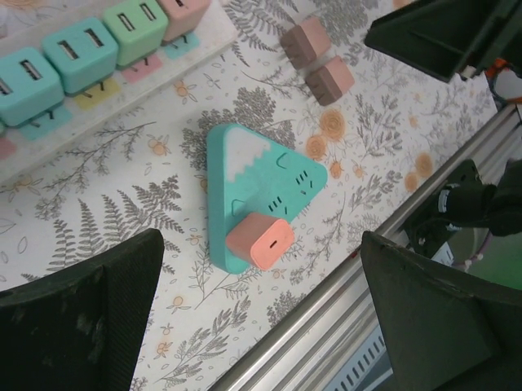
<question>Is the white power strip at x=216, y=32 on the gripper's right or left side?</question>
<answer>Left.</answer>
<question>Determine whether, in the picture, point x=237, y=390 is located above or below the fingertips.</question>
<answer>Below.</answer>
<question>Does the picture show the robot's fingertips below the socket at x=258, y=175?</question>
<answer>Yes.</answer>
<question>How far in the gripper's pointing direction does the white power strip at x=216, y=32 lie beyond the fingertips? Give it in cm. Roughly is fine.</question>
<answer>22 cm.</answer>
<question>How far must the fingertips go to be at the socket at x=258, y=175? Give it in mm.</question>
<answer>149 mm.</answer>
